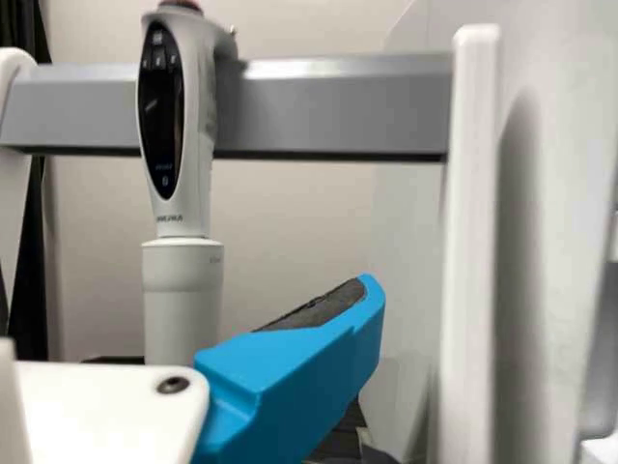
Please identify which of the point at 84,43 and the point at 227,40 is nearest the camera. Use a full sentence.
Looking at the point at 84,43 and the point at 227,40, the camera sits closer to the point at 227,40.
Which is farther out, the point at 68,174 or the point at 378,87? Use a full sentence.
Of the point at 68,174 and the point at 378,87, the more remote from the camera is the point at 68,174.
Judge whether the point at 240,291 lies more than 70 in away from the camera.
No.
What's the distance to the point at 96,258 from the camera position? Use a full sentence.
From where the picture was taken, the point at 96,258 is about 39.2 in away.
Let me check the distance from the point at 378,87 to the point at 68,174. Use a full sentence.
The estimated distance from the point at 68,174 to the point at 378,87 is 38.5 in.
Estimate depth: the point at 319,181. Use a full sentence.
The camera is separated from the point at 319,181 by 34.7 in.
